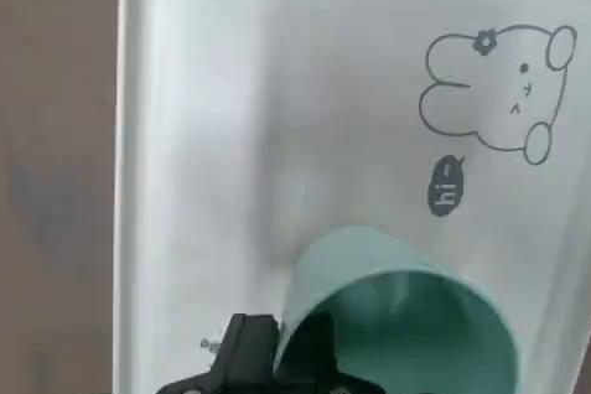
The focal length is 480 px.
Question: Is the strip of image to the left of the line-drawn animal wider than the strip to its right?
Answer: Yes

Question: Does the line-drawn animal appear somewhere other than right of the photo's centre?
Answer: No

